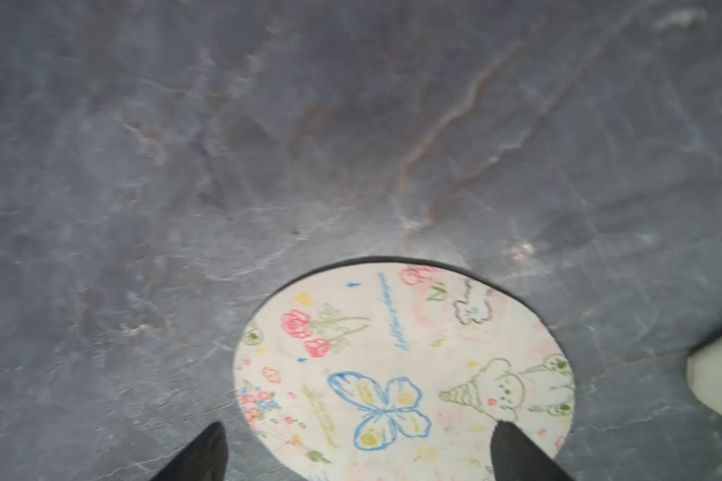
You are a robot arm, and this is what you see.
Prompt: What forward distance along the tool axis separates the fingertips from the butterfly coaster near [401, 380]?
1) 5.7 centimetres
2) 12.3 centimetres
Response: 1

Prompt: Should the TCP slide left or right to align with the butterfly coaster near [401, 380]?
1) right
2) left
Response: 1

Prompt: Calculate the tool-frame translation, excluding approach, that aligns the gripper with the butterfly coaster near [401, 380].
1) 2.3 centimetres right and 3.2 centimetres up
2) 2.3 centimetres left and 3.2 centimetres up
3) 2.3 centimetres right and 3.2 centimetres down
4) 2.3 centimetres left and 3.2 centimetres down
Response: 3

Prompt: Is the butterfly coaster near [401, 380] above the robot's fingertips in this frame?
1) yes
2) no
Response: 1

